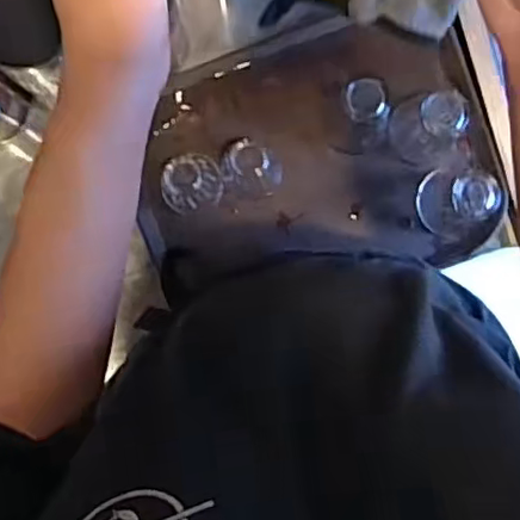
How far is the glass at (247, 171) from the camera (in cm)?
73.7
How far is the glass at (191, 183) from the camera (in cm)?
74.0
